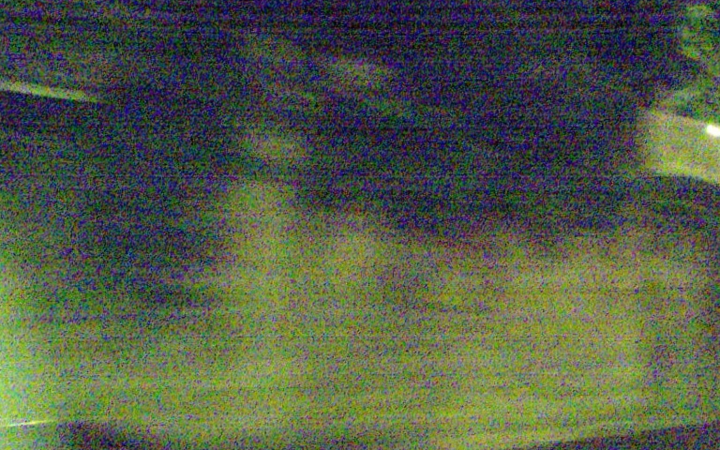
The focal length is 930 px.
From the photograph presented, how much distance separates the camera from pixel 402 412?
7108 mm

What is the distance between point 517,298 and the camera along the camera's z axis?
794 cm

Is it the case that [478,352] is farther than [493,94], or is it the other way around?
[478,352]

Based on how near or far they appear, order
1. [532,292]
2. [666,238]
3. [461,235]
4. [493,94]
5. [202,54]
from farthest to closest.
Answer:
[666,238]
[532,292]
[461,235]
[493,94]
[202,54]

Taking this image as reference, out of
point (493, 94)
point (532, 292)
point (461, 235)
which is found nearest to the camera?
point (493, 94)

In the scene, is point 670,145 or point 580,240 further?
point 670,145

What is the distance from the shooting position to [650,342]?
29.3ft

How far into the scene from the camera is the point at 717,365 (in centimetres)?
956

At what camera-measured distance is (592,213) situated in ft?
27.7

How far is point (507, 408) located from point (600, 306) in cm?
150

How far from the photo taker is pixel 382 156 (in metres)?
7.04

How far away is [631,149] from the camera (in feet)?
29.2

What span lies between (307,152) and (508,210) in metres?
2.08

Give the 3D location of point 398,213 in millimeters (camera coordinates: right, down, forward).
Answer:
(309, -85, 7244)

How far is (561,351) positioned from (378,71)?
2.92 m

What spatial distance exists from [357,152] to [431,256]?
1.07 m

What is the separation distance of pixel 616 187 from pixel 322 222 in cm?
306

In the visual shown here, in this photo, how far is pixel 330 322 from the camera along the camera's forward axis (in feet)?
22.3

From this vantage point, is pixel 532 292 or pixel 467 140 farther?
pixel 532 292

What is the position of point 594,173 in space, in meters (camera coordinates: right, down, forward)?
(2.12, -0.44, 8.26)

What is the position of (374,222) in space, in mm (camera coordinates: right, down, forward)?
(121, -12, 7080)

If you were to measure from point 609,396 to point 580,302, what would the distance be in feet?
3.07

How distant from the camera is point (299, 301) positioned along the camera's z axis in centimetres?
667
